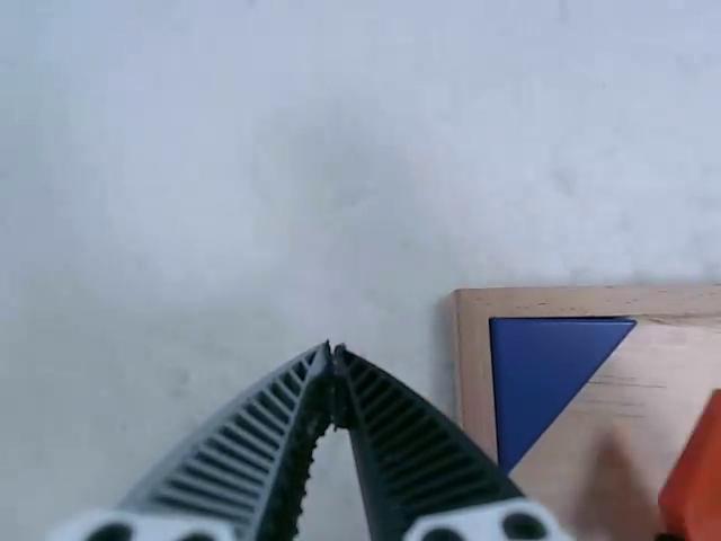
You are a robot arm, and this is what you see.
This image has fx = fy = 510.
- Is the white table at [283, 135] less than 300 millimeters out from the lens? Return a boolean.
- True
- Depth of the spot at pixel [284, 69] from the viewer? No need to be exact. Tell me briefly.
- The spot at pixel [284, 69] sits 163 millimeters from the camera.
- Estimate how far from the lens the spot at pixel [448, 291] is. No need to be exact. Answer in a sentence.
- The spot at pixel [448, 291] is at a depth of 155 millimeters.
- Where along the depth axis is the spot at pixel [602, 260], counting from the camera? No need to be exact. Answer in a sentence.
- The estimated depth of the spot at pixel [602, 260] from the camera is 160 millimeters.
